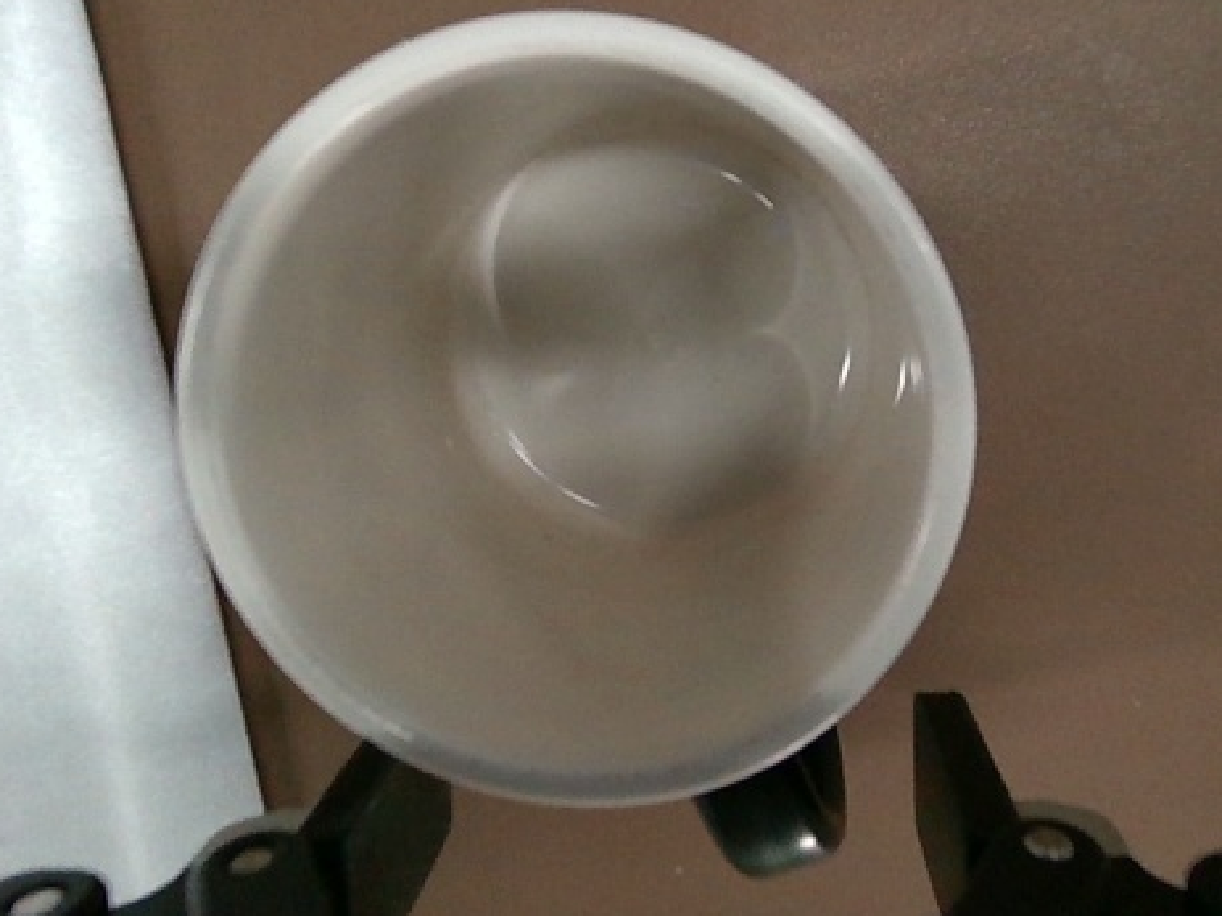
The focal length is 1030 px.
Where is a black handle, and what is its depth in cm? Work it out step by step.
Pixel: (782, 814)
Edge pixels: (719, 848), (844, 785)
Apparent span = √((844 - 719)² + (848 - 785)²) = 140 px
Physical span ≈ 2.3 cm
Distance from the camera = focal length × physical span / apparent span = 1030 × 2.3 / 140 = 16.9 cm
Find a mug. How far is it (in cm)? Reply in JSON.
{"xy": [574, 405], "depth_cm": 20.8}
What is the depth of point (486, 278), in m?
0.20
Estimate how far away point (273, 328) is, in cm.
13.3
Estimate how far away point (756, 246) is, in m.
0.20
